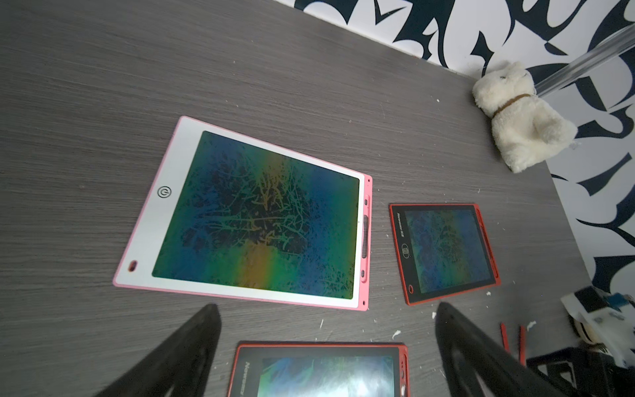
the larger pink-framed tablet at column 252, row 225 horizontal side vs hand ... left
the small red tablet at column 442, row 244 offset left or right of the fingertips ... right by 210 millimetres
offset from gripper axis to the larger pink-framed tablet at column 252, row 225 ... left by 85 millimetres, then down by 70 millimetres
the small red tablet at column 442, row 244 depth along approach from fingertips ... 242 millimetres
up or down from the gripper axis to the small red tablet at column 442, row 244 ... down
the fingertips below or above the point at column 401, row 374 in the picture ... above
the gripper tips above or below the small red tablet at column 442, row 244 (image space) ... below
